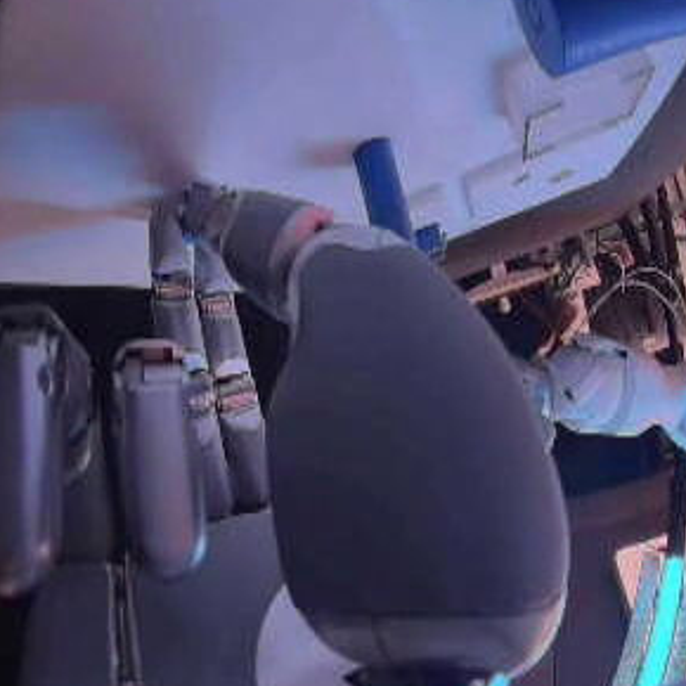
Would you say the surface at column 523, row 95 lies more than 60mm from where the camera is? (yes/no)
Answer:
yes
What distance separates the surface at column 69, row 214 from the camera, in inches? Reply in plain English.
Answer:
The camera is separated from the surface at column 69, row 214 by 3.9in.
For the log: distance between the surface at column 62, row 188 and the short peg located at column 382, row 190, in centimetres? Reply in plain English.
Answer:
The short peg located at column 382, row 190 lies at a distance from the surface at column 62, row 188 of about 12.4cm.
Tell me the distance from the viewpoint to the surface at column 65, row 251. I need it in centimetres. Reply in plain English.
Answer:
The camera is separated from the surface at column 65, row 251 by 12.2cm.
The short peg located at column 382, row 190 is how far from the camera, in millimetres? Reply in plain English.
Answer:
The short peg located at column 382, row 190 lies at roughly 116mm from the camera.
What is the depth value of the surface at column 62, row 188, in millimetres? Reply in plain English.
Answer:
Relative to the camera, the surface at column 62, row 188 sits at a depth of 83mm.
